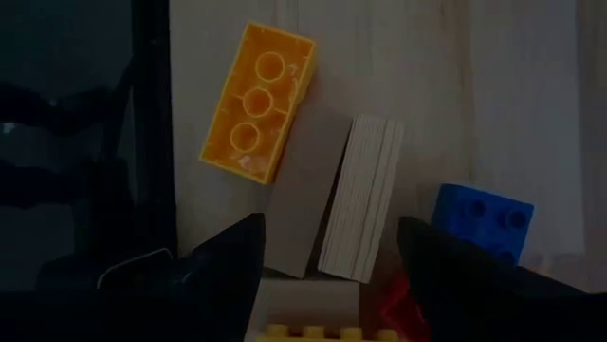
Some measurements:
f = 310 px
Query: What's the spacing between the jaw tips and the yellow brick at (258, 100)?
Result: approximately 6.3 cm
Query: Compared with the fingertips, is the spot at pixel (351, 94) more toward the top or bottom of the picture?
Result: top
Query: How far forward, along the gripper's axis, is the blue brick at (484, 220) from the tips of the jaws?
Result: approximately 1.2 cm
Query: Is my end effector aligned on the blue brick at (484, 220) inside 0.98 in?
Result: nope
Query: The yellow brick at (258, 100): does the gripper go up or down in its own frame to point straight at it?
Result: up
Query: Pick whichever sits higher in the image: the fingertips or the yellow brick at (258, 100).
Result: the yellow brick at (258, 100)
